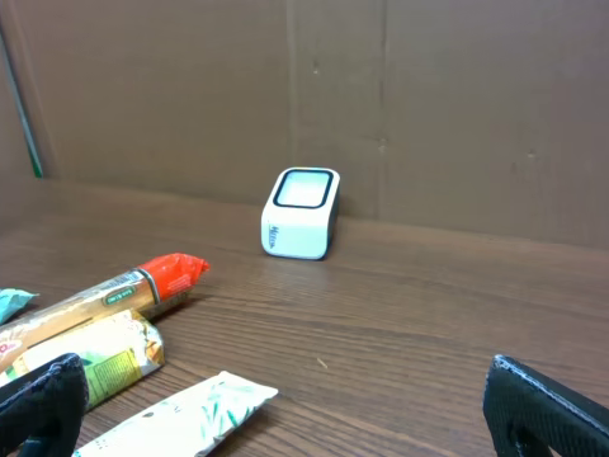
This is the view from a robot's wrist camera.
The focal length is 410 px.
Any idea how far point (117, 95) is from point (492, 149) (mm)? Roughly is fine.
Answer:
682 mm.
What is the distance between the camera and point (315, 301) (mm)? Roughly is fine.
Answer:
456 mm.
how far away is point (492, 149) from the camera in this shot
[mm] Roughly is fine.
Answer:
556 mm.
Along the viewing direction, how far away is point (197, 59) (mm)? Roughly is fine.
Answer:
682 mm.
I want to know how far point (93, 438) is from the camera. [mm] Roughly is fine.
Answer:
300 mm.
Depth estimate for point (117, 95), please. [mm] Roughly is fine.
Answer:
793 mm.
